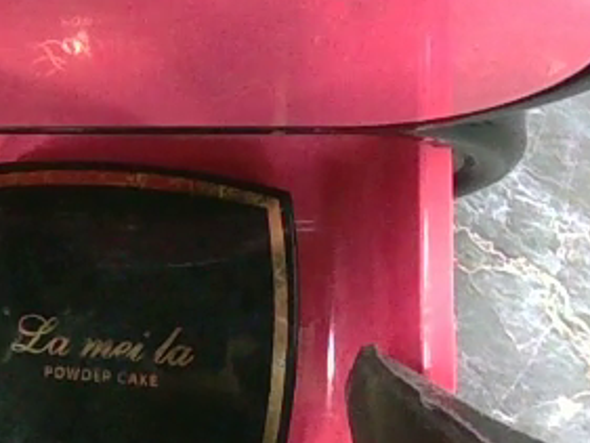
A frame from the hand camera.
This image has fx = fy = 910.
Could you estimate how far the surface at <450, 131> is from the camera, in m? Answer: 0.142
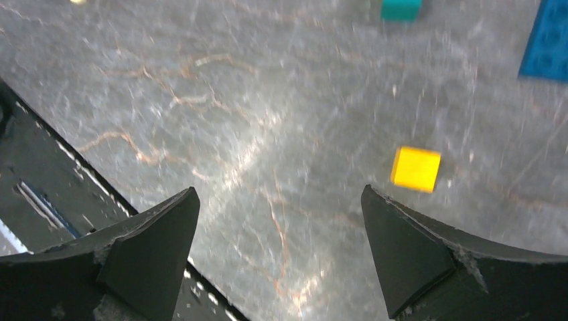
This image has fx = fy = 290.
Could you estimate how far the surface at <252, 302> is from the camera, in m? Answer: 0.249
